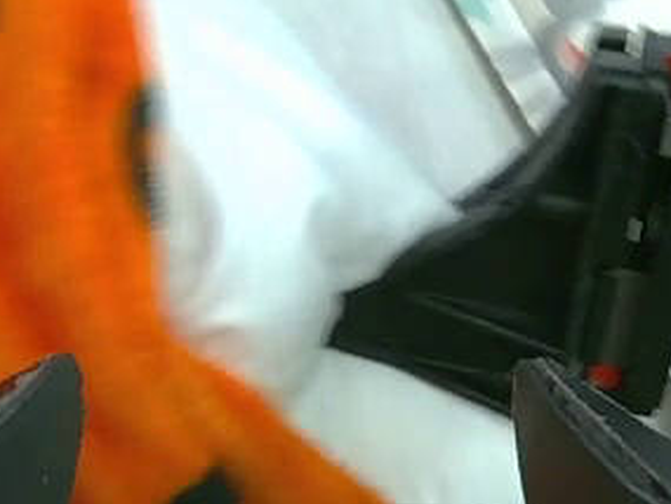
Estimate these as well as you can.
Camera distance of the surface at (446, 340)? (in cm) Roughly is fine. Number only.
27
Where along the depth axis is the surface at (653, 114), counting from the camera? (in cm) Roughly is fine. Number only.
22
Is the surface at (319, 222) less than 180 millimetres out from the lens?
No.
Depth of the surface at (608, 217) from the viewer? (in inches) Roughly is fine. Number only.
9
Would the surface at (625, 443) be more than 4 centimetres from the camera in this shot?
Yes.
